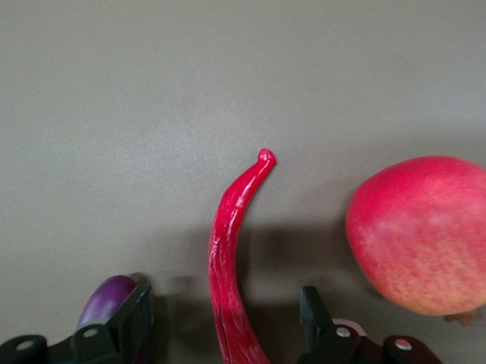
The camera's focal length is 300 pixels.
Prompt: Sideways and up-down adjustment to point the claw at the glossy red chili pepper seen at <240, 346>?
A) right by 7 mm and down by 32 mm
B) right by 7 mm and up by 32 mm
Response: A

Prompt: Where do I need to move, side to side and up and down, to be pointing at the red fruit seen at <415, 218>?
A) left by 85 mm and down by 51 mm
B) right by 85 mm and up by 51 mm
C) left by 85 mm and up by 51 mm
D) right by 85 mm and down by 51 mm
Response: B

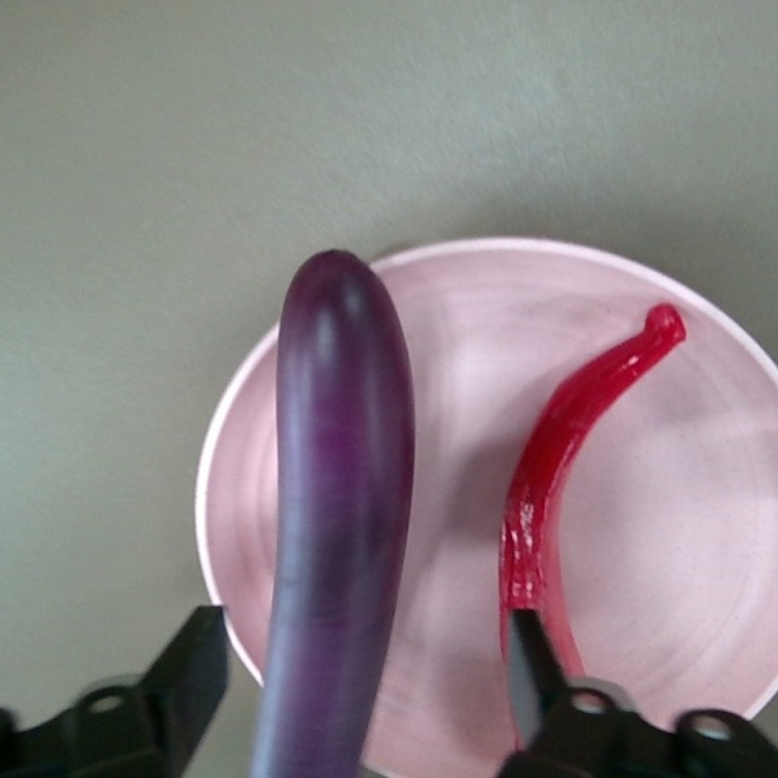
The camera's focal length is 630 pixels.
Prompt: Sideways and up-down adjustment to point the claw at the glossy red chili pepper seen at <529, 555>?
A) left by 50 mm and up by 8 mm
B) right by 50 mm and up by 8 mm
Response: B

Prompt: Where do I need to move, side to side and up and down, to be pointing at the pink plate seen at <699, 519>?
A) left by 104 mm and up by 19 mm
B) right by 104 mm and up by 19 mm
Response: B

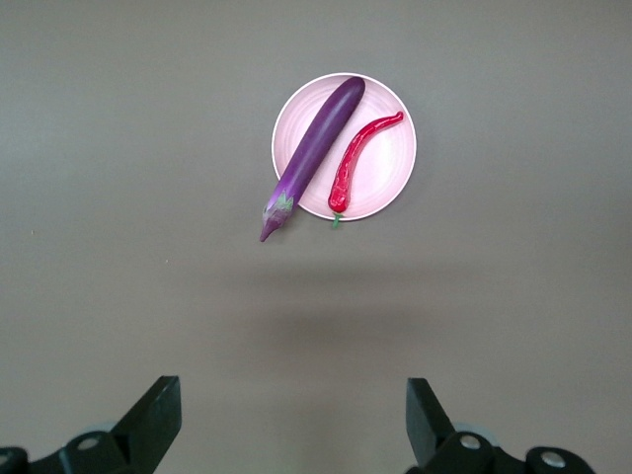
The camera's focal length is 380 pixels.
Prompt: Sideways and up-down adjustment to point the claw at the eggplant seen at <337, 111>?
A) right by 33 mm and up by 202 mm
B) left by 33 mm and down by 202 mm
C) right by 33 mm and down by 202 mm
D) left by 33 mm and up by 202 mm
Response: A

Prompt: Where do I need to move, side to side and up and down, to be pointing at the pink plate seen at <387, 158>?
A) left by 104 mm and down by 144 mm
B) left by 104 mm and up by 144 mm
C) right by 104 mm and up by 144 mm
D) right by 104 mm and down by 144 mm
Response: C

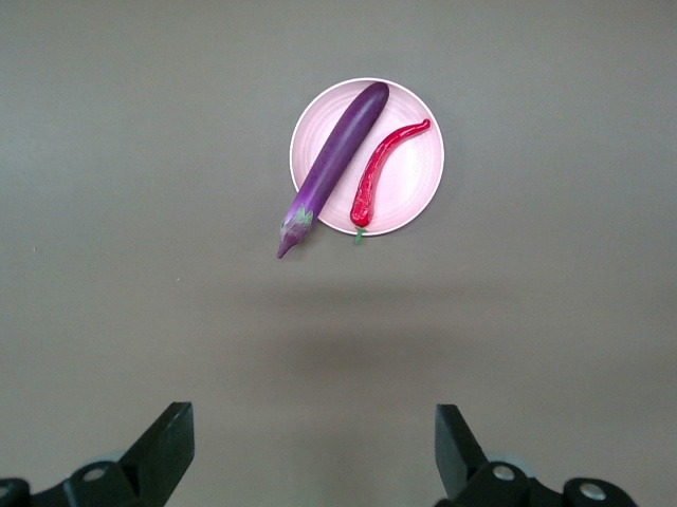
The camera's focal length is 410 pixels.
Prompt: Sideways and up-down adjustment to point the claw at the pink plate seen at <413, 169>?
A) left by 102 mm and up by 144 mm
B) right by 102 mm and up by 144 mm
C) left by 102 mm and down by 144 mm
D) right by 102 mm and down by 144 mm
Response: B

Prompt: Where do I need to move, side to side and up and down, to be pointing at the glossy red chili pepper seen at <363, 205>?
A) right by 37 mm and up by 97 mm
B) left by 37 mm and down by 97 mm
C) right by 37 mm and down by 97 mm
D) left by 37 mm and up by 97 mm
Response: A

